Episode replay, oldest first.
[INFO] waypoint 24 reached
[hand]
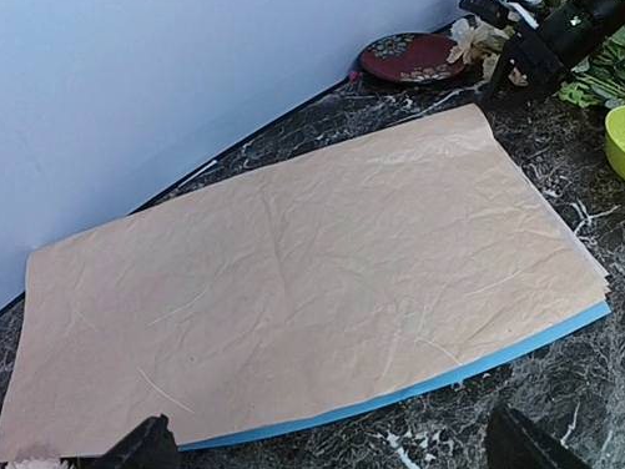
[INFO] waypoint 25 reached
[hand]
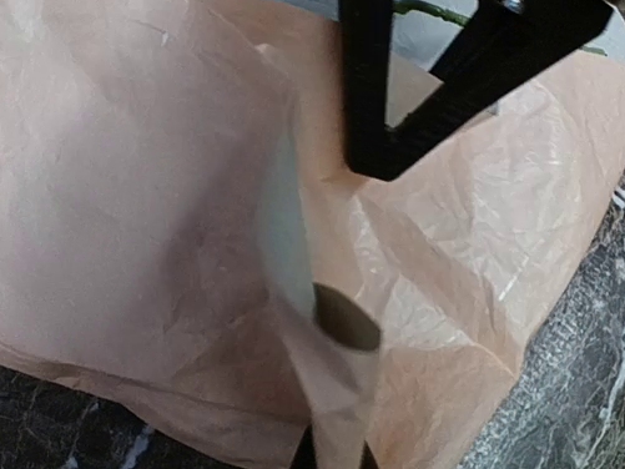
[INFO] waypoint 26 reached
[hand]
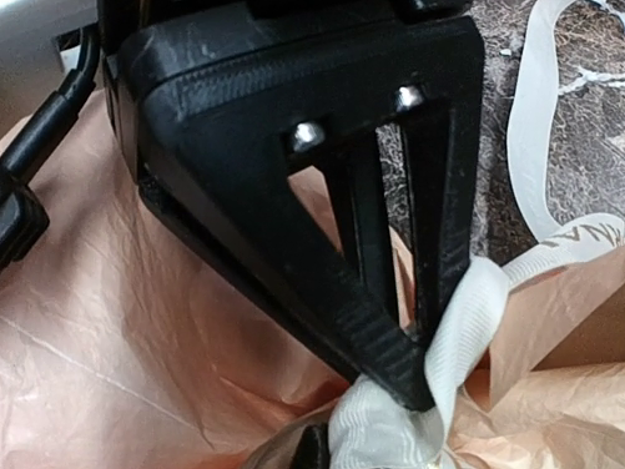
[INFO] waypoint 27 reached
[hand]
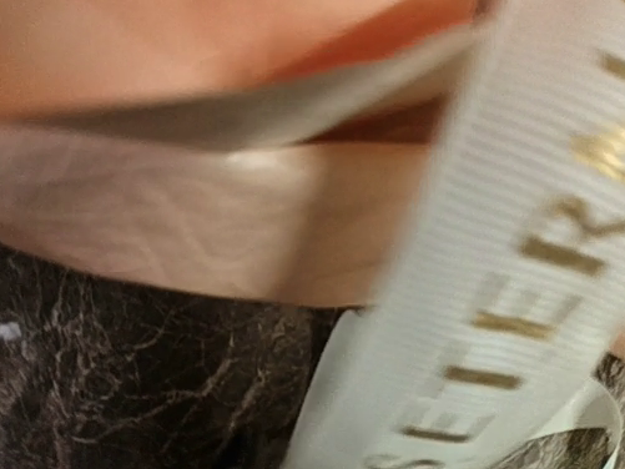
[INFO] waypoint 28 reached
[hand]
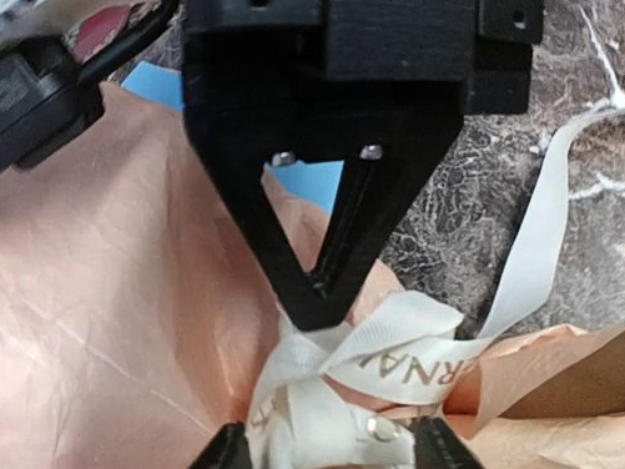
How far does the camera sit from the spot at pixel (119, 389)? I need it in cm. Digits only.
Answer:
10.2
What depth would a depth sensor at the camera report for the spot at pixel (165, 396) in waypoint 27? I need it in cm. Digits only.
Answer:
10.5
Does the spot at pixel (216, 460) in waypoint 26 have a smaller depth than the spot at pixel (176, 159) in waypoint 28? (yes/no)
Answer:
Yes
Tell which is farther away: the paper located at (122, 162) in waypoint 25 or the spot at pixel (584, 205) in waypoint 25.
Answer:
spot at pixel (584, 205) in waypoint 25
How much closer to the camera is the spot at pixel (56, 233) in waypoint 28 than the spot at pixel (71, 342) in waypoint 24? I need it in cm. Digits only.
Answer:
24.2
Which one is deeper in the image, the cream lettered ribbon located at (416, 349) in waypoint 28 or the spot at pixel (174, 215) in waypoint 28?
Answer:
spot at pixel (174, 215) in waypoint 28
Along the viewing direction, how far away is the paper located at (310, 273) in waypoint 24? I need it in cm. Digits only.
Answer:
36.8
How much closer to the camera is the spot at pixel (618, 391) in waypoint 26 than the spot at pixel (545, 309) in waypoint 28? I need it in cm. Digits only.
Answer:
11.4
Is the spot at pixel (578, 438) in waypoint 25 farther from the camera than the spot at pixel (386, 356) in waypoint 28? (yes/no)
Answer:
Yes
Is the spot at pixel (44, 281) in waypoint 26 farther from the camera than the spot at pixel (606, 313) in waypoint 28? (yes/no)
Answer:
No
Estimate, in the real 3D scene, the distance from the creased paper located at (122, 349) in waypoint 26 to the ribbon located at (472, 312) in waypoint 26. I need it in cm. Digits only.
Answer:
8.4
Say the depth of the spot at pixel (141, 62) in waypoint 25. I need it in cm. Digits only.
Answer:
10.2
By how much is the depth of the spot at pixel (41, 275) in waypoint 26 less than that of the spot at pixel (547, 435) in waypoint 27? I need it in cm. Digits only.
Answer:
2.8
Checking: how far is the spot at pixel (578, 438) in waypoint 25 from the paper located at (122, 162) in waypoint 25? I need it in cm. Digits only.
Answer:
18.9
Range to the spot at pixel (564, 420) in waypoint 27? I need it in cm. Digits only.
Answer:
12.4
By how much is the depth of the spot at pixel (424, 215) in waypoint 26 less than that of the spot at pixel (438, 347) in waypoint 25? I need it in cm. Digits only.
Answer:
5.4
